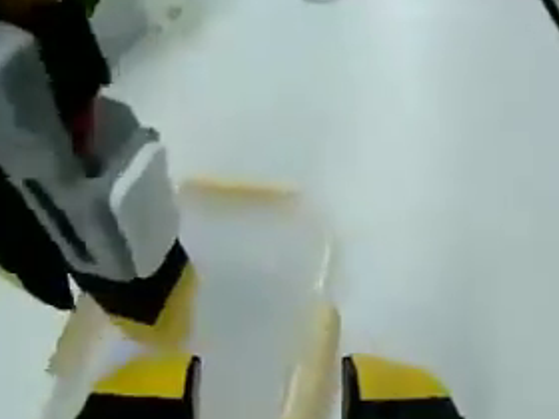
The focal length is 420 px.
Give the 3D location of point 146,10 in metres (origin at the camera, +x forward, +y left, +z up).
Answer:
(0.443, 0.158, 0.232)

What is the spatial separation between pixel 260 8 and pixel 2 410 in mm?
506

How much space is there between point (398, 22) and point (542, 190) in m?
0.259

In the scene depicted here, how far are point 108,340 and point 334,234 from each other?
0.163 m

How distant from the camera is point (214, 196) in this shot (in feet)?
1.021

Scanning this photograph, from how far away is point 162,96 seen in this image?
40.3 cm

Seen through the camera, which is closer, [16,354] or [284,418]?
[284,418]

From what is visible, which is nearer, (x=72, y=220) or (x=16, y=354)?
(x=72, y=220)

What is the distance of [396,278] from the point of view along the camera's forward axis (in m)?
0.249

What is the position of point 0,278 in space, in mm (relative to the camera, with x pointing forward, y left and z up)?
(294, 230, -64)

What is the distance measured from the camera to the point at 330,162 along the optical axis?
1.029ft

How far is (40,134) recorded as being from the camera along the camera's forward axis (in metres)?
0.072

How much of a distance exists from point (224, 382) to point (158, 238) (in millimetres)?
153

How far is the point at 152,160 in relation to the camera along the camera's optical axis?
0.307ft

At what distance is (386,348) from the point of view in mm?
224

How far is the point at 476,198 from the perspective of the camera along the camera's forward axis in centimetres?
27.1

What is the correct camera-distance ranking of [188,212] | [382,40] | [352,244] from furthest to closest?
[382,40] > [188,212] > [352,244]

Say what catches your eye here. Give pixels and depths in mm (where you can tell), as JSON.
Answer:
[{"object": "yellow latch", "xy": [238, 192], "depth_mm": 309}, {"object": "clear plastic container", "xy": [254, 326]}, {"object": "white table", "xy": [438, 146], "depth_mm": 305}]
